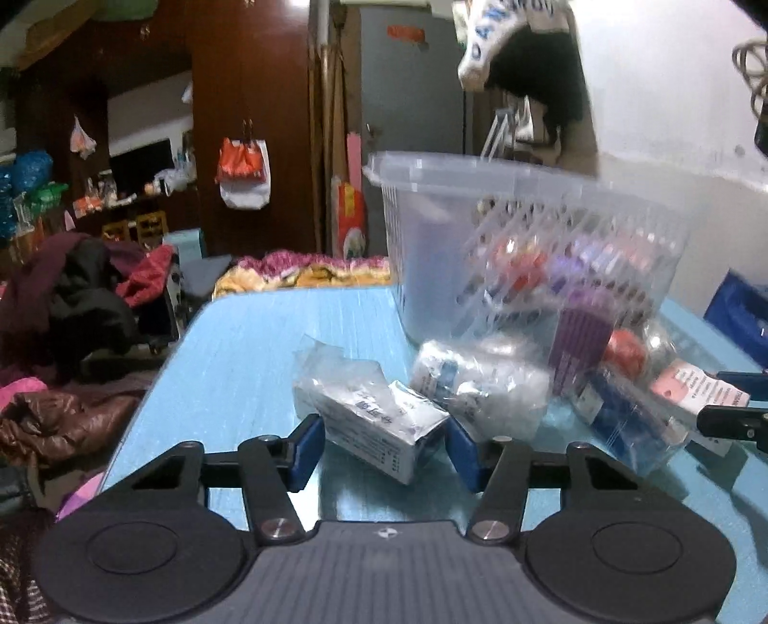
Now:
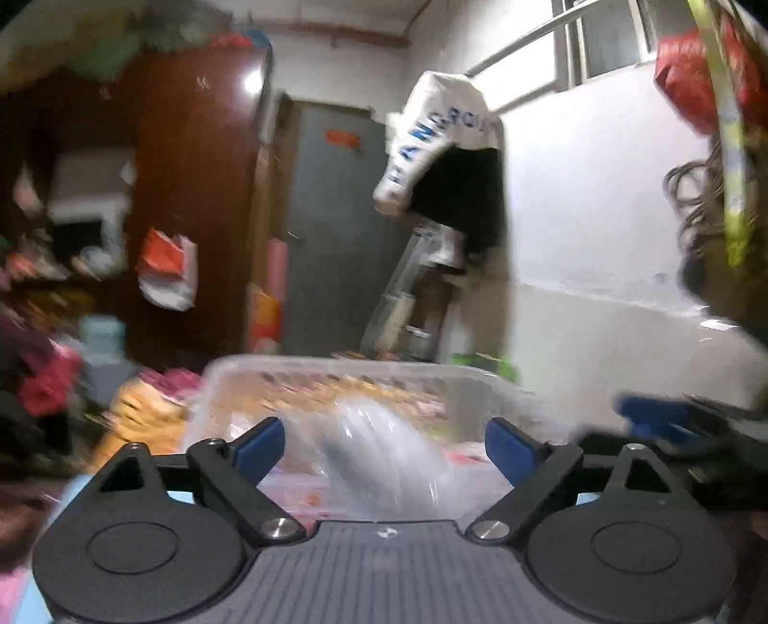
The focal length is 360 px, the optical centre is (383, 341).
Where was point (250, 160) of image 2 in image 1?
[314, 63]
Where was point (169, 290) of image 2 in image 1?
[247, 192]
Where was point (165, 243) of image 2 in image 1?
[241, 149]
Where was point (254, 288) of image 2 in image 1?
[338, 181]
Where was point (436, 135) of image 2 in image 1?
[507, 16]
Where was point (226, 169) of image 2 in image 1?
[291, 72]
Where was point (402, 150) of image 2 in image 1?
[479, 29]
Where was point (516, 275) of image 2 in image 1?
[601, 147]
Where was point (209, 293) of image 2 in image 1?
[290, 190]
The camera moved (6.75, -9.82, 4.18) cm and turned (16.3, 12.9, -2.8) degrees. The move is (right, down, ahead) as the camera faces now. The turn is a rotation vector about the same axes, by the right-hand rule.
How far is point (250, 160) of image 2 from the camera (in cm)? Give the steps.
Match in image 1: (314, 63)
Lens distortion: too large to triangulate
Estimated depth ≈ 204.0 cm
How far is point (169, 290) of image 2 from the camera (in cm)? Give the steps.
Match in image 1: (247, 192)
Lens distortion: too large to triangulate
Estimated depth ≈ 192.2 cm
